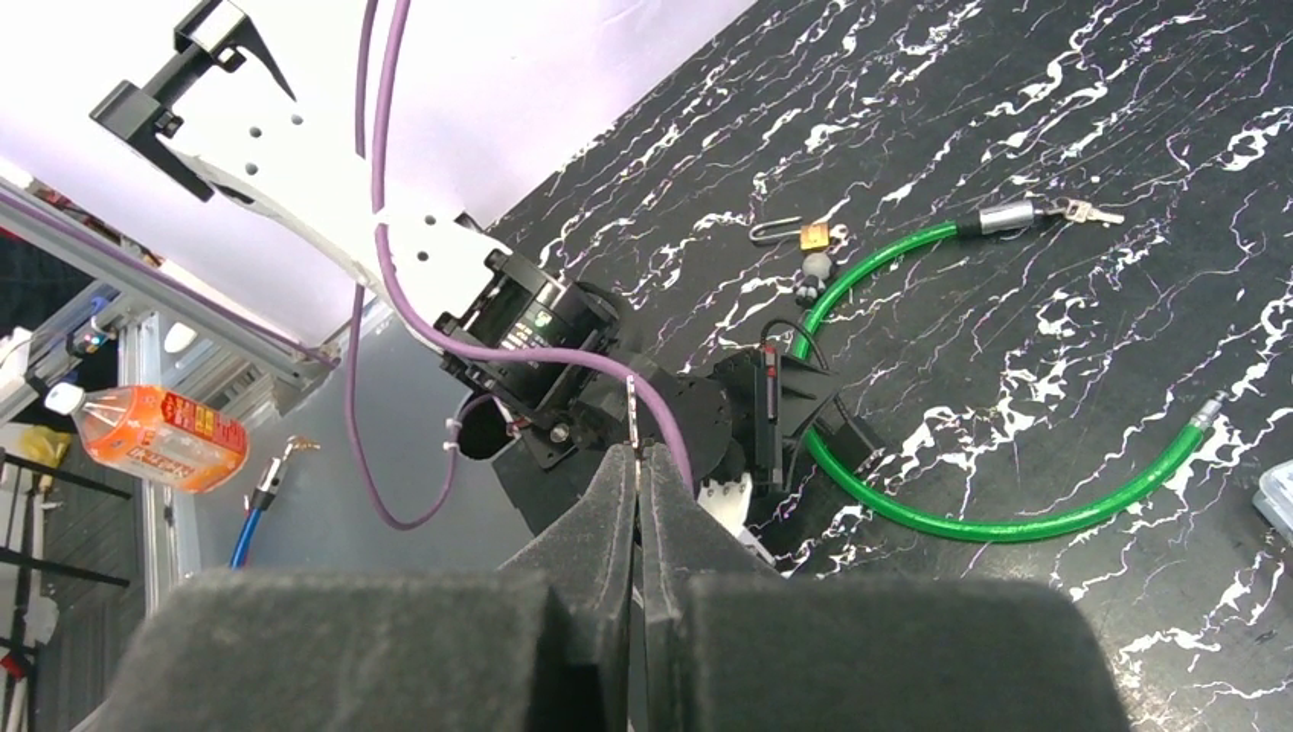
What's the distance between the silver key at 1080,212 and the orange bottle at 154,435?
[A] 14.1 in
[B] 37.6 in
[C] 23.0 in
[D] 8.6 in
B
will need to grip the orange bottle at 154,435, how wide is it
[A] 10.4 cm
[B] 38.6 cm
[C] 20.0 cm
A
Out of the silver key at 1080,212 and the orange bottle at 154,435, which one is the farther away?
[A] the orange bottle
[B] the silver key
A
